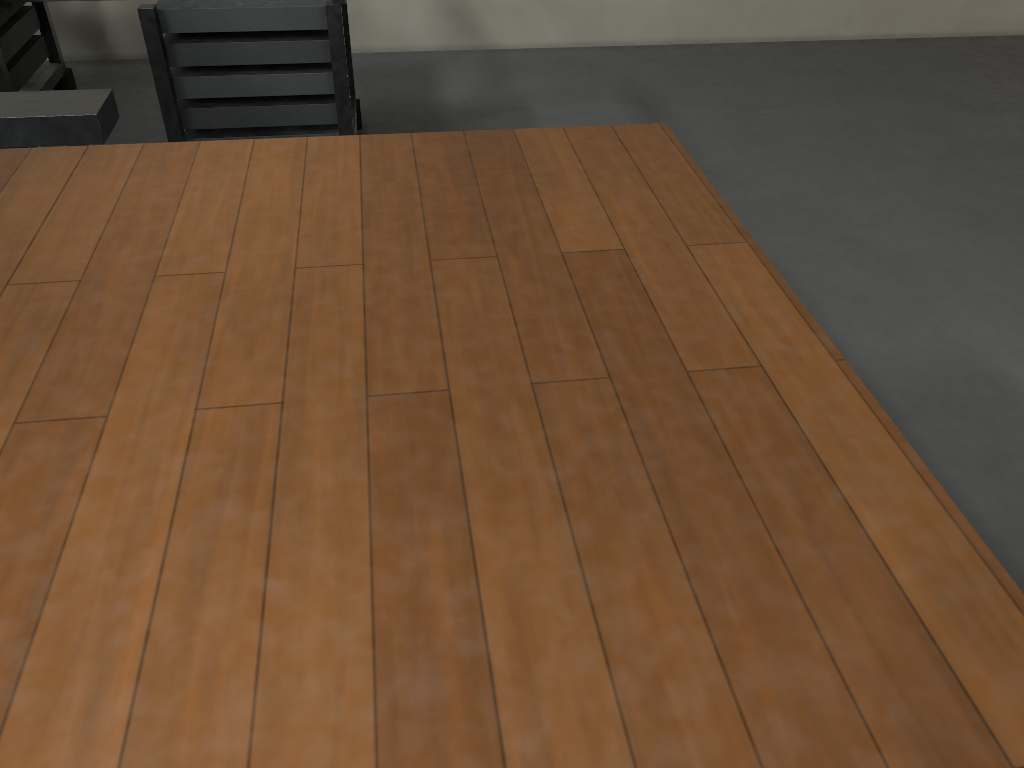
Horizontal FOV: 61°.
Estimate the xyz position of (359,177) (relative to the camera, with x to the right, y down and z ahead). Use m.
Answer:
(-0.377, -0.510, 2.143)

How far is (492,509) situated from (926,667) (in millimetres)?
596

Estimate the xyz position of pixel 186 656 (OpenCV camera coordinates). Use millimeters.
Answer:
(-397, 333, 1059)

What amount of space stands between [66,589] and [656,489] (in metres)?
0.824

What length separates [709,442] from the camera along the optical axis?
4.555 feet

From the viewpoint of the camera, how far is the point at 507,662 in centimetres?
106.1

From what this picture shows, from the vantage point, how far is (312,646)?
107.4cm

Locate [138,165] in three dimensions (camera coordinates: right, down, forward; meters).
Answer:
(-0.936, -0.547, 2.174)

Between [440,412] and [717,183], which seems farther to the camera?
[717,183]

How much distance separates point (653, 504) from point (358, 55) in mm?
4995

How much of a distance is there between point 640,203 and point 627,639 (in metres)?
1.235

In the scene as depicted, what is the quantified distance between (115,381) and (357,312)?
443 mm

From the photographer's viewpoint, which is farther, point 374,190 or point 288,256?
point 374,190

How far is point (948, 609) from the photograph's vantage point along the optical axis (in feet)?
3.730

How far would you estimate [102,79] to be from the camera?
16.793 feet

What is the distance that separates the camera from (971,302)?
3341mm

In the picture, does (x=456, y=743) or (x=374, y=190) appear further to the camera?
(x=374, y=190)

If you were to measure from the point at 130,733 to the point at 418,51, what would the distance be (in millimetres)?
5324

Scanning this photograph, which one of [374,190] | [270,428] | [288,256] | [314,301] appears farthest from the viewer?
[374,190]

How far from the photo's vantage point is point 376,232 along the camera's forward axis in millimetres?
1921

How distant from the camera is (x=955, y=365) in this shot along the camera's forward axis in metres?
3.013

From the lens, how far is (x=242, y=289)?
1.724 m

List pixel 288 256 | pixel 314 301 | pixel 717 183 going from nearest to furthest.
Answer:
1. pixel 314 301
2. pixel 288 256
3. pixel 717 183
